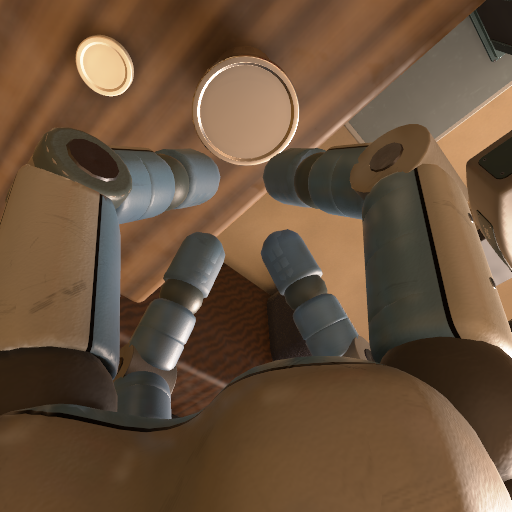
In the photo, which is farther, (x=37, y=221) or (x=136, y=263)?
(x=136, y=263)

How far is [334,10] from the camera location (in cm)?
35.3

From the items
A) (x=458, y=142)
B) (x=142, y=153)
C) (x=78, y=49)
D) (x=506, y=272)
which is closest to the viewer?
(x=142, y=153)

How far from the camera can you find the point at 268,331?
4.951 ft

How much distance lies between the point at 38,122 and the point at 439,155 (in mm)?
465

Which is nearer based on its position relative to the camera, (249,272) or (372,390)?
(372,390)

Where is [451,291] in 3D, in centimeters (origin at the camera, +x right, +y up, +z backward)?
(3.0, -0.6, -5.5)

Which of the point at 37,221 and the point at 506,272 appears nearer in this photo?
the point at 37,221

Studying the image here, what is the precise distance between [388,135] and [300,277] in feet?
0.24

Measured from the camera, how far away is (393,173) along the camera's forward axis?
0.08 metres

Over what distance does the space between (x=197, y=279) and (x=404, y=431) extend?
126 mm

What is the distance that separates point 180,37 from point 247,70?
127mm

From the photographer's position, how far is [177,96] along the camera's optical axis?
399mm

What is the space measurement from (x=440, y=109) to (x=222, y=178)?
77.4cm

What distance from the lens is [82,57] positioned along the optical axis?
360 mm

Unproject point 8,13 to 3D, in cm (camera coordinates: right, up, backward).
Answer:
(-24.2, 23.8, -34.4)

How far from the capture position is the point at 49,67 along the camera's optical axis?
1.232ft

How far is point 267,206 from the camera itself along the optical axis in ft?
4.62

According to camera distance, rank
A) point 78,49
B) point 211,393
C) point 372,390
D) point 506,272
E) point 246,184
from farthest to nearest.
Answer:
point 506,272
point 211,393
point 246,184
point 78,49
point 372,390

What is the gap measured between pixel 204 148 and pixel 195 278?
0.33m

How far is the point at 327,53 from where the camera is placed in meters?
0.38

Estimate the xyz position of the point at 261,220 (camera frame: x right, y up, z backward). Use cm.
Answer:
(2.3, 14.6, -144.9)

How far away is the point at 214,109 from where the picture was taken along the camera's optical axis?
30.6cm
